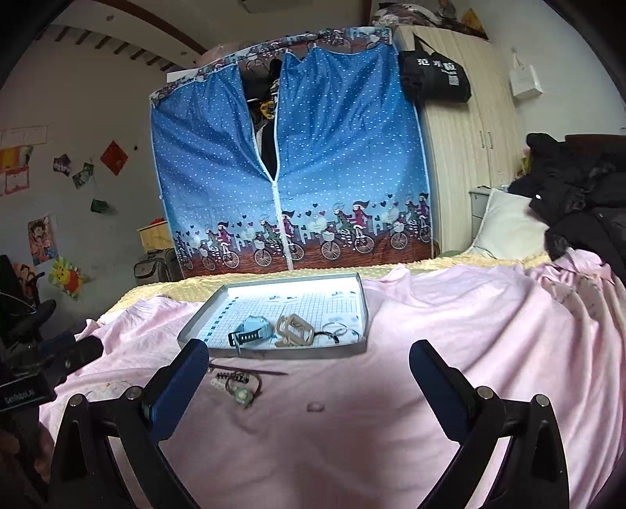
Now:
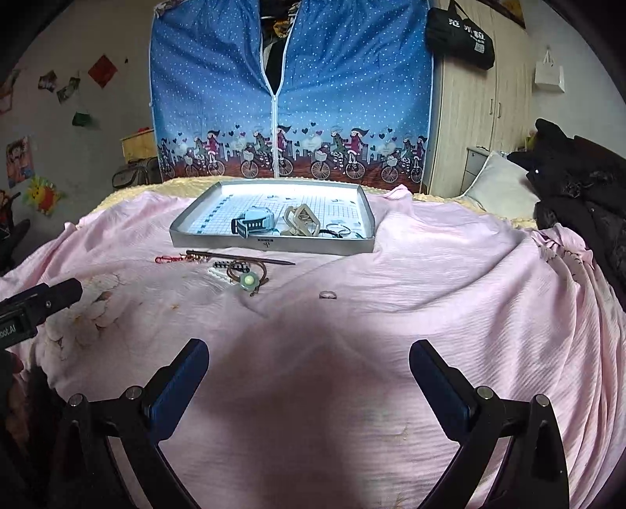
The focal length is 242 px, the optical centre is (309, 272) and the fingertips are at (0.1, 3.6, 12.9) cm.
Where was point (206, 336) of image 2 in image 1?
[200, 450]
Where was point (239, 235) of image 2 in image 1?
[236, 348]
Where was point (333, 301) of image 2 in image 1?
[320, 413]
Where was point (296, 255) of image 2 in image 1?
[291, 364]
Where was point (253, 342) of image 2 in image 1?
[240, 455]
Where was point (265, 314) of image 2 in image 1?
[254, 430]
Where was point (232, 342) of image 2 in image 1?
[221, 458]
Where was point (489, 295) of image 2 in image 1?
[489, 376]
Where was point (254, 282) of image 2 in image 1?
[247, 396]
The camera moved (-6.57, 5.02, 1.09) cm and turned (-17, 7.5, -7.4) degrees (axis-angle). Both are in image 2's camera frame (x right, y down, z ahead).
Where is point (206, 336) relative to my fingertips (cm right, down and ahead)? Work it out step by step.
Same point in image 1: (200, 450)
Lens distortion: too large to triangulate
Depth by eye ~ 20.1 cm
Right of the camera ~ -9.4 cm
Down from the camera ~ 5.8 cm
From the fingertips = (right, down, depth) - fingertips = (-9.4, 5.8, 20.1) - (0.1, 3.6, 12.9) = (-9.5, 2.2, 7.2) cm
Is that point where the fingertips would close? no
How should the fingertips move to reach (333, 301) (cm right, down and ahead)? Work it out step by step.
Same point in image 1: (320, 413)
Lens distortion: noticeable, but triangulation still works here
Corrected for the turn = (320, 413) rotated by (17, -7.5, 7.4) degrees = (277, 328)
Disparity in x = 277 - 333 = -56 px
Pixels from centre = 277 - 309 = -32 px
Depth = (focal length * move right - pixels from centre * move ahead) / disparity = (242 * (-6.57) - (-32) * 1.09) / (-56) = (-1589.94 - (-34.88)) / (-56) = -1555.06 / (-56) = 27.8 cm
Right of the camera = (x - centre x) * depth / focal length = (333 - 309) * 27.8 / 242 = 2.8 cm
Down from the camera = (y - centre y) * depth / focal length = (301 - 272) * 27.8 / 242 = 3.3 cm
From the fingertips = (right, down, depth) - fingertips = (2.8, 3.3, 27.8) - (0.1, 3.6, 12.9) = (2.7, -0.3, 14.9) cm
Is that point where the fingertips would close? no
